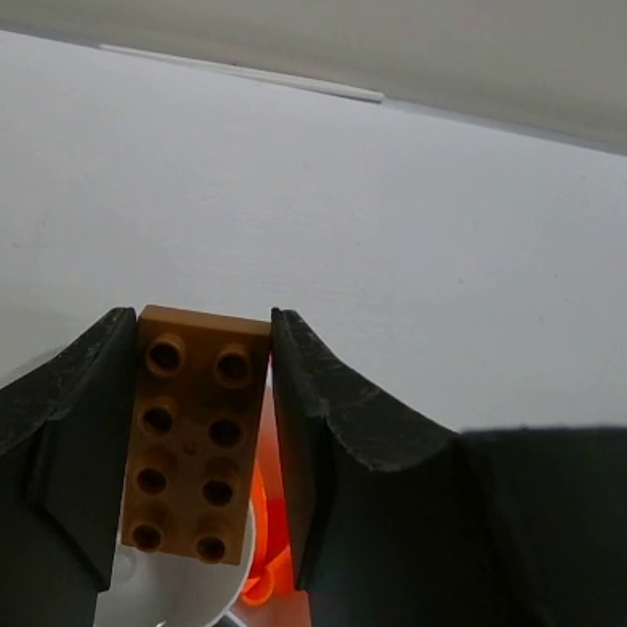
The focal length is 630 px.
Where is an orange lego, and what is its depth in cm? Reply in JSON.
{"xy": [201, 361], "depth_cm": 14.0}
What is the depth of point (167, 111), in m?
0.44
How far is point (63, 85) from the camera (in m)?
0.43
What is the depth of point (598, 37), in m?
0.50
